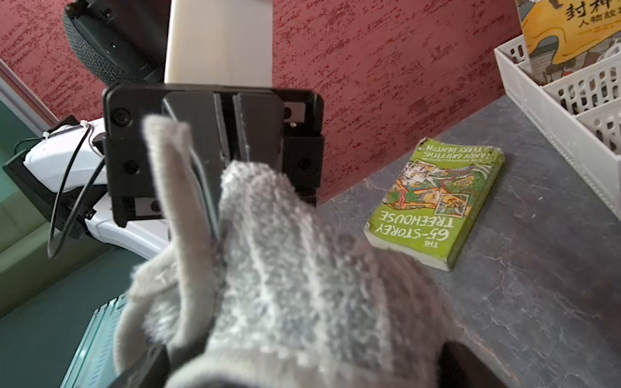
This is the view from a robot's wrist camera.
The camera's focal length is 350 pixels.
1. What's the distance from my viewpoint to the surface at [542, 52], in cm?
Roughly 50.3 cm.
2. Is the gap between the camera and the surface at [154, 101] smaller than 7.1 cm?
No.
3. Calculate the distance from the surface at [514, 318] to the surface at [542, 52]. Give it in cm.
Roughly 34.8 cm.
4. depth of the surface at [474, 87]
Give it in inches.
Roughly 27.8 in.
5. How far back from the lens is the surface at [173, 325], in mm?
Roughly 87 mm.
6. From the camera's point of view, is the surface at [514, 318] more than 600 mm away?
No.
